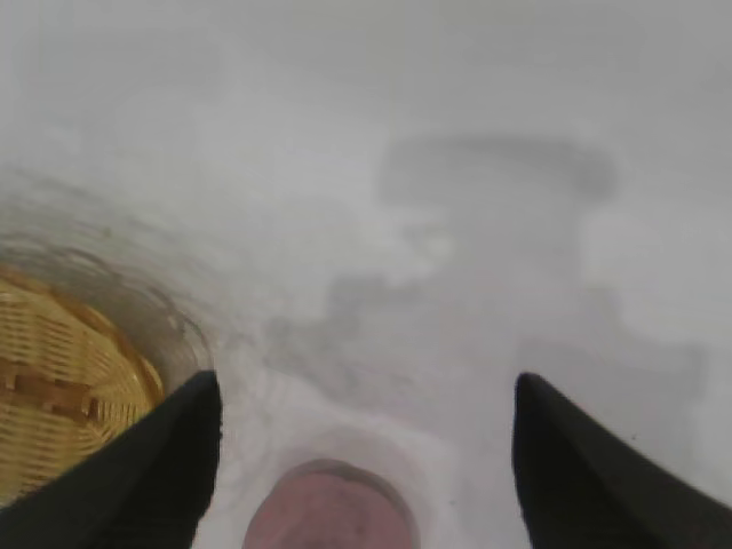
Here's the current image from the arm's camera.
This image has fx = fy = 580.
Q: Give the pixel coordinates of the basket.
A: <57, 390>
